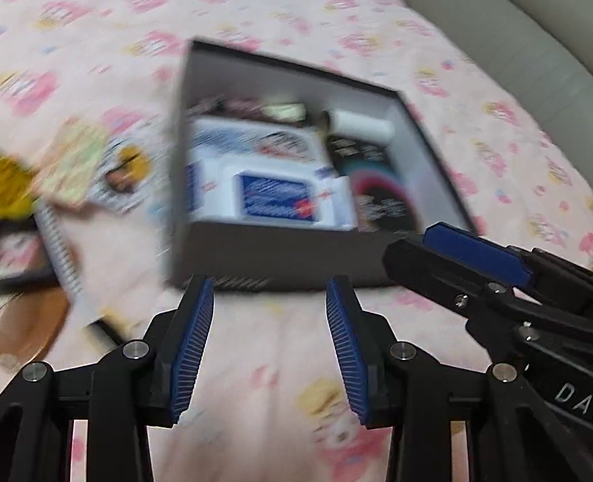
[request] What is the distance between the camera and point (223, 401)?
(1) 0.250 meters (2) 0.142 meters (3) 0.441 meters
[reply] 1
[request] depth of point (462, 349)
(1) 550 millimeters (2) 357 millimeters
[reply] 2
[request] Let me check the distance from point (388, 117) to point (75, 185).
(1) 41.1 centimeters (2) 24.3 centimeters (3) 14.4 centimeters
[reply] 1
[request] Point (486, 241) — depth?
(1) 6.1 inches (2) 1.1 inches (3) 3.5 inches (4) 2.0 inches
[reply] 1
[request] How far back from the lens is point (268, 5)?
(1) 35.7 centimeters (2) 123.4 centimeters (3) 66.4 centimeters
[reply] 3
